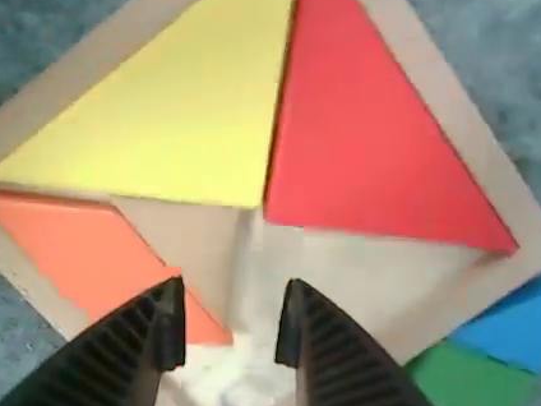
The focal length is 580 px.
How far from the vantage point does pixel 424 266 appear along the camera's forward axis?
169 mm

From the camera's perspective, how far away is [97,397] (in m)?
0.09

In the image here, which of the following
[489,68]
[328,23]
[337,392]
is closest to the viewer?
[337,392]

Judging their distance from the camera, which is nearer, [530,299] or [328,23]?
[328,23]

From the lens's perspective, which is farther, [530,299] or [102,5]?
[530,299]

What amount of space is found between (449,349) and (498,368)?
0.02 meters

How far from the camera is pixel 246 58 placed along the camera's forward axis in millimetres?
138

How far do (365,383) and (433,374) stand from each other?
85 millimetres

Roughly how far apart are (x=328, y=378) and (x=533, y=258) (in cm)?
9.1

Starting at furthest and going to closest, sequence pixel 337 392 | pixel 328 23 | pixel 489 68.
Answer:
1. pixel 489 68
2. pixel 328 23
3. pixel 337 392

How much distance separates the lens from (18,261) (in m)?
0.14

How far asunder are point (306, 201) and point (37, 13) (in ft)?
0.27

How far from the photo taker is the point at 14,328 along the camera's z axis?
159 mm

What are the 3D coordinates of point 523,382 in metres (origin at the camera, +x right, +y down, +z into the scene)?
(0.073, 0.052, 0.178)

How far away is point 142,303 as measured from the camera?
0.11m

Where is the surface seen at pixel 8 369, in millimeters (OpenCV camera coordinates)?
(-75, 48, 162)

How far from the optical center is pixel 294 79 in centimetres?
14.1

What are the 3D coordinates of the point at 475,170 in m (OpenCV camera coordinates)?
(0.052, -0.008, 0.155)

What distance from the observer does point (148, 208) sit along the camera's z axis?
0.477 ft

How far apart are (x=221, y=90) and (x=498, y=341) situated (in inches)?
4.22

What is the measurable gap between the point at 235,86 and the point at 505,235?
0.08 metres

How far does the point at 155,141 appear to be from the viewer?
5.52 inches

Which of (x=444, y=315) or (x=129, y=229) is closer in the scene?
(x=129, y=229)
